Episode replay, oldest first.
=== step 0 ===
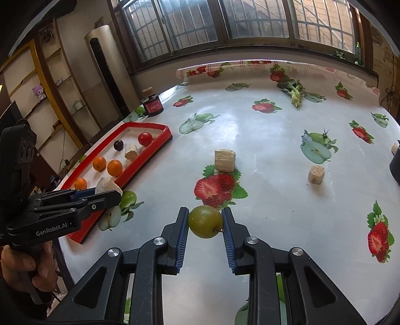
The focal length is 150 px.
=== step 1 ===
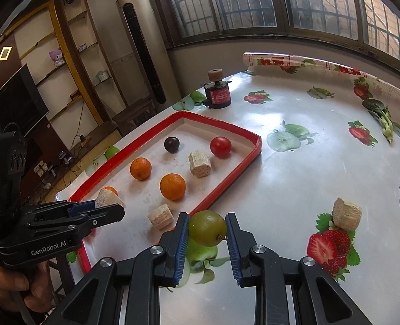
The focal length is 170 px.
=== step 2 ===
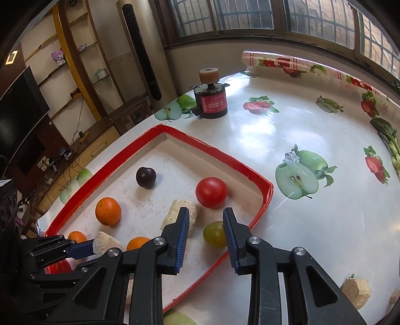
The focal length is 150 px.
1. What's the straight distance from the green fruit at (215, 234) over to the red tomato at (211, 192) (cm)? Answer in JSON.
{"result_cm": 4.0}
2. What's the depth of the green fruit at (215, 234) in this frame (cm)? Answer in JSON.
{"result_cm": 12.9}
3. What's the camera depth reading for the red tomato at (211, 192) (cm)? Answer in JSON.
{"result_cm": 14.8}
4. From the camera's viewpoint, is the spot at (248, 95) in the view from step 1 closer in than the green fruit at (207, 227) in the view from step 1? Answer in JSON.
{"result": false}
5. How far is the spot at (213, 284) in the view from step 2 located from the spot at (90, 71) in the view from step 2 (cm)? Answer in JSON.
{"result_cm": 211.9}
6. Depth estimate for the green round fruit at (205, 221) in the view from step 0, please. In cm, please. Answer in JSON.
{"result_cm": 10.9}
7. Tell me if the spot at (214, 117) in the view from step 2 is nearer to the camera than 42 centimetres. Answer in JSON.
{"result": true}
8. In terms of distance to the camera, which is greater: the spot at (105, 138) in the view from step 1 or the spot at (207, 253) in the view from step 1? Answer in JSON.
{"result": "spot at (105, 138) in the view from step 1"}
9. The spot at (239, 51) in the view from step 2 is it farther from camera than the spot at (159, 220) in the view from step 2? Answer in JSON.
{"result": true}
